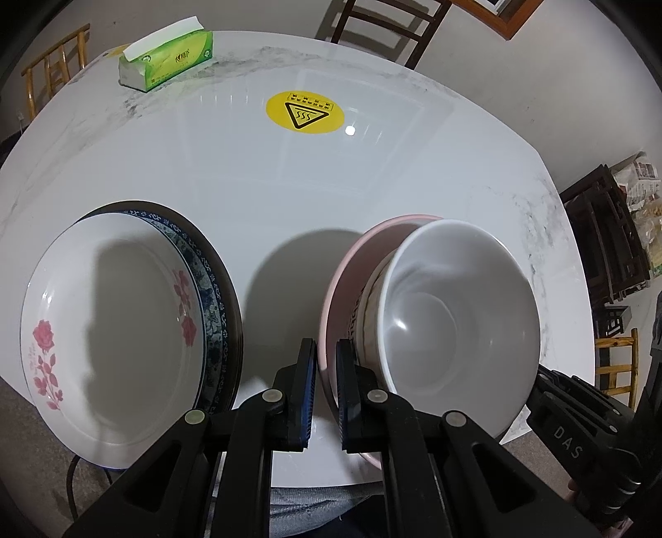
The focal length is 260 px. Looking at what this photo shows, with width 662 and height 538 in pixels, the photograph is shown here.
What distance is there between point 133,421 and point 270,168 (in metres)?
0.242

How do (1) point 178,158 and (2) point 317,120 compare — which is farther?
(2) point 317,120

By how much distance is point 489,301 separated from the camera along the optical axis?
0.145 metres

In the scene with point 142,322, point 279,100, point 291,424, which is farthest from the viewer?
point 279,100

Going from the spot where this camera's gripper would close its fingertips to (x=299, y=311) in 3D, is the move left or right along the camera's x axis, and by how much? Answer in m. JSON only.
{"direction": "left", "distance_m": 0.022}

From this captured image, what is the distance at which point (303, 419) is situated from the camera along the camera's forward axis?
2.76 inches

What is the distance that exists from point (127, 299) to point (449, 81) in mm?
1377

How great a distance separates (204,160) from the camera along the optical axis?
20.2 cm

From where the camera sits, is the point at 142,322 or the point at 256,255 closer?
the point at 142,322

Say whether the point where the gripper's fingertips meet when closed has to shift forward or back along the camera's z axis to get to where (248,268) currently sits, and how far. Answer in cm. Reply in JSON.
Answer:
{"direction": "forward", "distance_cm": 5.5}

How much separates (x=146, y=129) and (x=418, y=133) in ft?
1.170

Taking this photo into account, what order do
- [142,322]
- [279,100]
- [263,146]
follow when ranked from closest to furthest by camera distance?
[142,322]
[263,146]
[279,100]

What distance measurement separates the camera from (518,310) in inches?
5.08

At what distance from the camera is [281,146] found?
23.1 cm

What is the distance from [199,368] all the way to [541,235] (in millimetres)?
524

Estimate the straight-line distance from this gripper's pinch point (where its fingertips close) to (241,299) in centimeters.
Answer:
8.2

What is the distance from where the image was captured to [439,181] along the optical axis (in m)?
0.280

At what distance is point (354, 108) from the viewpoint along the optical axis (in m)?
0.286

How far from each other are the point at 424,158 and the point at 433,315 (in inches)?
9.04

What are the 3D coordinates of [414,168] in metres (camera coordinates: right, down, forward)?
(0.102, -0.136, 0.274)

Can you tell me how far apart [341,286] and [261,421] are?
8.5 centimetres

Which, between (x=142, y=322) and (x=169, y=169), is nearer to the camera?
(x=142, y=322)

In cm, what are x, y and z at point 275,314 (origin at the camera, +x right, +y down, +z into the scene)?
(-3.9, 2.4, 18.1)

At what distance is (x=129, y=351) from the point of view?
0.440 ft

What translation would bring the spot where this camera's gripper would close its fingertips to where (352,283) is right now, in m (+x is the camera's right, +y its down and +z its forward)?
(0.013, -0.033, 0.009)

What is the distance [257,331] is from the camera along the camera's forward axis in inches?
6.83

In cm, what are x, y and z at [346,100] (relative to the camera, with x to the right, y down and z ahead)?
(2.3, -25.0, 28.8)
